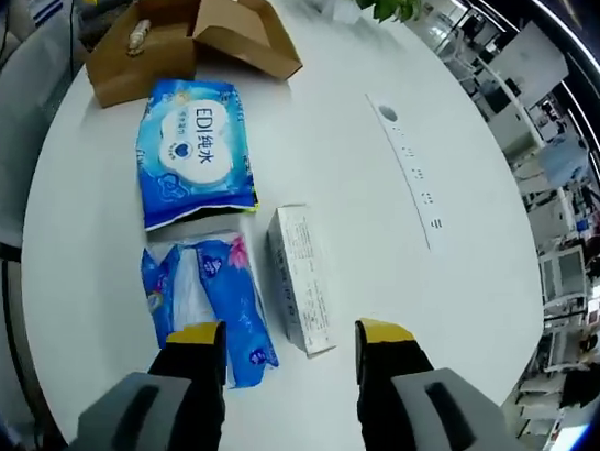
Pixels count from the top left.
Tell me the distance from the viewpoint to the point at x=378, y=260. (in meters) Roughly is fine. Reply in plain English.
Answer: The estimated depth of the point at x=378, y=260 from the camera is 0.27 meters.
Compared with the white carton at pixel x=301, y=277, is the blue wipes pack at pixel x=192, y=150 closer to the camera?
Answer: No.
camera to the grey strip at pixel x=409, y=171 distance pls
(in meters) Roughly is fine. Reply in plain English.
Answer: The estimated depth of the grey strip at pixel x=409, y=171 from the camera is 0.33 meters.
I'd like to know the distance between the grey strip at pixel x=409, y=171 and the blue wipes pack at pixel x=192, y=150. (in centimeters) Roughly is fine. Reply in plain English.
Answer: From the grey strip at pixel x=409, y=171 to the blue wipes pack at pixel x=192, y=150 it is 31 centimeters.
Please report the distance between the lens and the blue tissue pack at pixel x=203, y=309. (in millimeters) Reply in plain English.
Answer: The camera sees the blue tissue pack at pixel x=203, y=309 at a depth of 147 millimeters.
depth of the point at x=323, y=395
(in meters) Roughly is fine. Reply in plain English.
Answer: The point at x=323, y=395 lies at roughly 0.20 meters from the camera.
